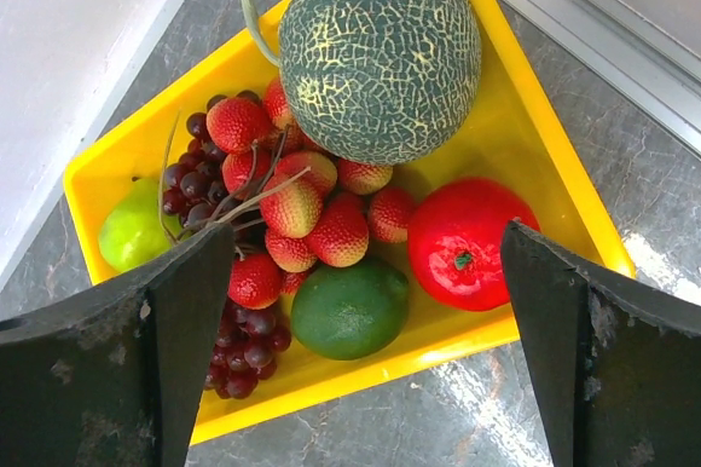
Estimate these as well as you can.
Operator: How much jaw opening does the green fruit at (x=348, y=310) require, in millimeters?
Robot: 75 millimeters.
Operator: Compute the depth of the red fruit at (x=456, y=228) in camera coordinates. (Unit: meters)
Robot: 0.250 meters.
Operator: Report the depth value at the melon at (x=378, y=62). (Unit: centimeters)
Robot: 22.0 centimeters.
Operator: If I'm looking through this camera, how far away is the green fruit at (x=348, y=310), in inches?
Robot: 11.3 inches.
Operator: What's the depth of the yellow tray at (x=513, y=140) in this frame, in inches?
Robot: 12.0 inches.
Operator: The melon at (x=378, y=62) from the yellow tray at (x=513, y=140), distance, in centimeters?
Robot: 12.6 centimeters.
